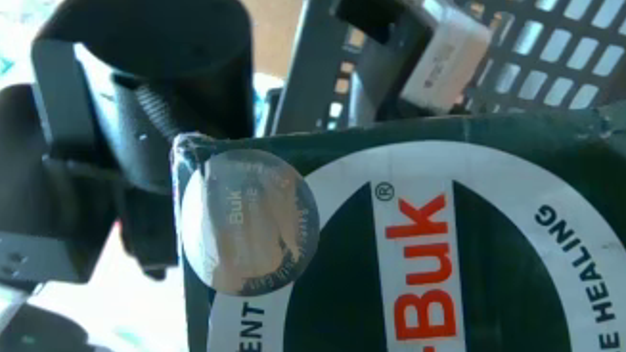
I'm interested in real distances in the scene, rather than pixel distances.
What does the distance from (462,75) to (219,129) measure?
10.1cm

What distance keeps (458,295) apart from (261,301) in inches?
0.94

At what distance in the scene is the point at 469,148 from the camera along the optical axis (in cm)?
7.4

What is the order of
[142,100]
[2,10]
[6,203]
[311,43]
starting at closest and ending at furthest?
1. [142,100]
2. [6,203]
3. [311,43]
4. [2,10]

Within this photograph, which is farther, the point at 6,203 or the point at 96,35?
the point at 6,203

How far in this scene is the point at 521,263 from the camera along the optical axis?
0.235 ft

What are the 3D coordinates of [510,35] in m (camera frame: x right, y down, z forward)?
(0.140, -0.100, 0.426)

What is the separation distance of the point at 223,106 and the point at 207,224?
15.6 cm

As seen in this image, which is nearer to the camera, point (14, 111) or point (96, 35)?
point (96, 35)

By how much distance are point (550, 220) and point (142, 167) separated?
7.55 inches

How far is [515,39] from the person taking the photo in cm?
42.8

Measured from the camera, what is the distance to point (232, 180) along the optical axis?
7.9 cm

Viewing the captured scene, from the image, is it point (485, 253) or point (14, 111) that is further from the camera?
point (14, 111)

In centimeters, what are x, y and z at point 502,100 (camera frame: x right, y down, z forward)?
(14.6, -5.8, 46.3)

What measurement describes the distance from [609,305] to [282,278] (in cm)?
4.0

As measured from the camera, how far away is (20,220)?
27.0 cm

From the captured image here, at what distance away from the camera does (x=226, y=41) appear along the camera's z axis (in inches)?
9.05

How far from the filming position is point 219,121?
0.762 feet

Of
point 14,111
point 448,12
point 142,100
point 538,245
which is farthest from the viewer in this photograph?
point 14,111

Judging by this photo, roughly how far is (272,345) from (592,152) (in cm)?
4.5

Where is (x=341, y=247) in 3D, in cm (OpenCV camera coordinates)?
(0.4, 0.9, 7.5)

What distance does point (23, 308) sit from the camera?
0.49 meters

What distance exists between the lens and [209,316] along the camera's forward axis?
78mm
